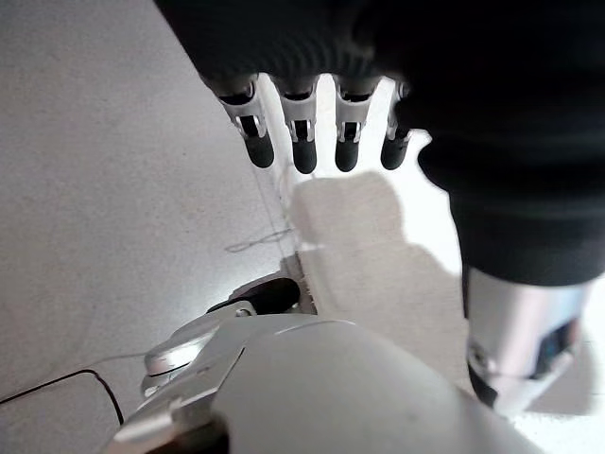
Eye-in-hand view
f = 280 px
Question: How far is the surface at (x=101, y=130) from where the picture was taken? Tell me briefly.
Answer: In this image, the depth of the surface at (x=101, y=130) is roughly 0.633 m.

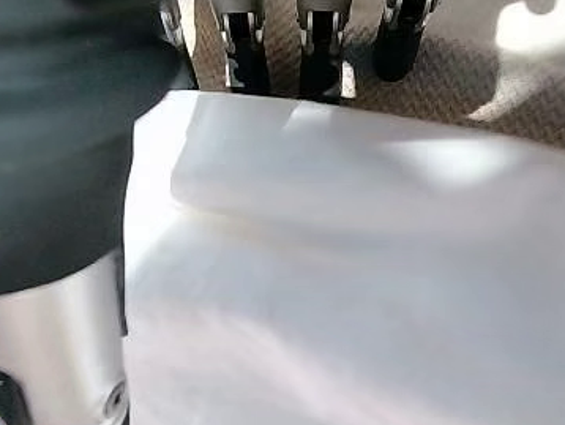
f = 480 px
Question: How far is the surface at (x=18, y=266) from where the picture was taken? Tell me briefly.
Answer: In this image, the depth of the surface at (x=18, y=266) is roughly 0.062 m.

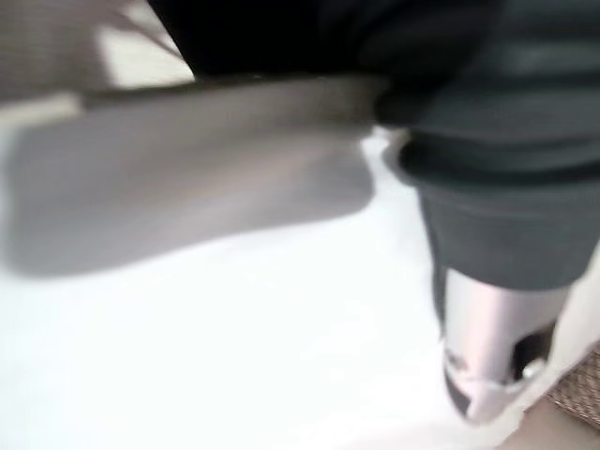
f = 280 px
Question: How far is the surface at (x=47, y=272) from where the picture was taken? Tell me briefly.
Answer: In this image, the depth of the surface at (x=47, y=272) is roughly 0.089 m.

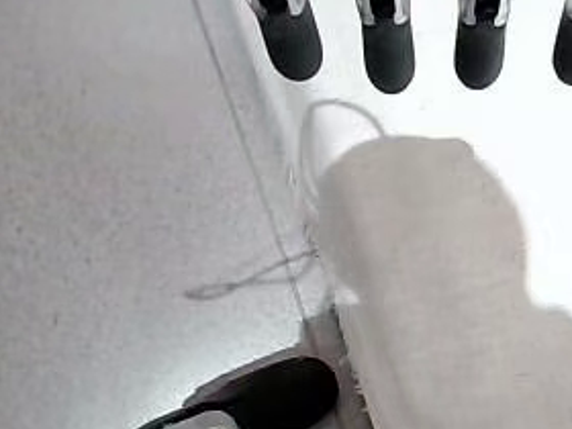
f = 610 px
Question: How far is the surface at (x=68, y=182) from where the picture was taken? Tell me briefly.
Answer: In this image, the depth of the surface at (x=68, y=182) is roughly 0.665 m.

